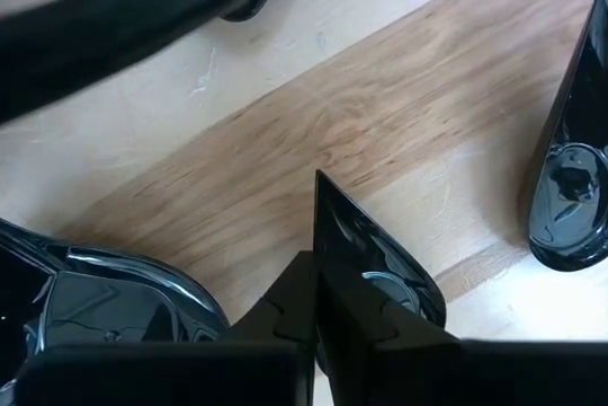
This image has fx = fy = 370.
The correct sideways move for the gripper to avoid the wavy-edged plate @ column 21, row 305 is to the right.
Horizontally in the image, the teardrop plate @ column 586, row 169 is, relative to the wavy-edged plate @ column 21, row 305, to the right.
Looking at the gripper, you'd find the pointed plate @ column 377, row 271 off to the right in this shot.
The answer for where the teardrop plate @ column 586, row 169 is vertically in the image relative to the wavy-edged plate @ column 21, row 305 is up.
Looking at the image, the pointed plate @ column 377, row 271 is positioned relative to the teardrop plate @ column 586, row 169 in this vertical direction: down.
